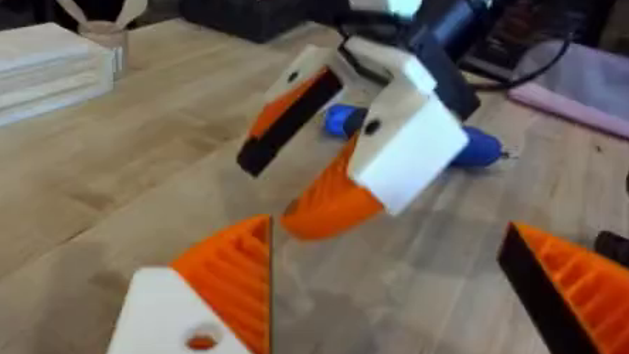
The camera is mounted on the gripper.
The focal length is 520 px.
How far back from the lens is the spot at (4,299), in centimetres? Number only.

34

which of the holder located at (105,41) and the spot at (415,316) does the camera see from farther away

holder located at (105,41)

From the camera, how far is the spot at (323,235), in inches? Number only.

12

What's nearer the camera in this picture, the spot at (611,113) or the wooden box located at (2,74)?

wooden box located at (2,74)

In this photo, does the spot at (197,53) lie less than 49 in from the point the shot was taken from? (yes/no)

Yes.

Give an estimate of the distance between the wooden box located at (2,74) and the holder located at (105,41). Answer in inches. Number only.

6

